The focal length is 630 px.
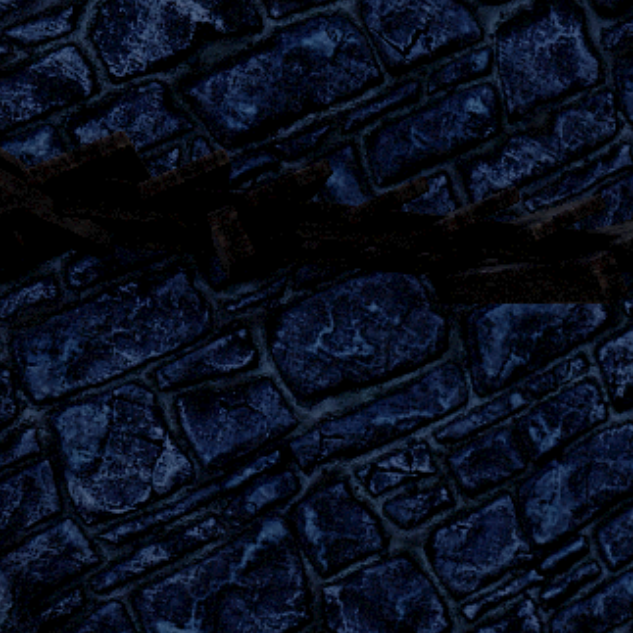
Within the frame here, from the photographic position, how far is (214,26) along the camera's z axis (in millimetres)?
4225

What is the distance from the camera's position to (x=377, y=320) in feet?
14.5

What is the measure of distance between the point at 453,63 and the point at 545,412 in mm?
2635

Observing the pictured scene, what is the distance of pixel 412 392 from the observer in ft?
14.6

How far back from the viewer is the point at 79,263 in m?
4.15

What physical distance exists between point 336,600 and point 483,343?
6.93 ft

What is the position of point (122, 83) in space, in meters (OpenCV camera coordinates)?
(-1.25, -1.51, 4.16)

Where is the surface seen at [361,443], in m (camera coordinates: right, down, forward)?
(0.33, 0.91, 4.42)

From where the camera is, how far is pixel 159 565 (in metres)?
4.26

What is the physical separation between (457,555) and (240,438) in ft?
5.99

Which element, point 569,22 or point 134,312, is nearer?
point 134,312

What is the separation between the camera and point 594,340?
15.2ft

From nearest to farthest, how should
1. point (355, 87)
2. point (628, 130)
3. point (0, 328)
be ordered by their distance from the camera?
point (0, 328) → point (355, 87) → point (628, 130)

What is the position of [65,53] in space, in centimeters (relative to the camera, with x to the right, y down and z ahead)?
(-159, -167, 411)

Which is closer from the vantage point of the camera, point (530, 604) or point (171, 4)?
point (171, 4)

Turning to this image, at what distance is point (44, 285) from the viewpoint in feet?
13.5

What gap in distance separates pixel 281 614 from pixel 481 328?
8.09 ft

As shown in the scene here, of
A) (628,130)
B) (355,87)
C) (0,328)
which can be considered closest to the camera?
(0,328)

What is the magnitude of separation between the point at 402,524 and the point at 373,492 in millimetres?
324

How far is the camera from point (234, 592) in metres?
4.33

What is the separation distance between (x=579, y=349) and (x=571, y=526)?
134 centimetres

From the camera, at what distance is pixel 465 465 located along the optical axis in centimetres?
453

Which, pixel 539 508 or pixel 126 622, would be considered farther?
pixel 539 508
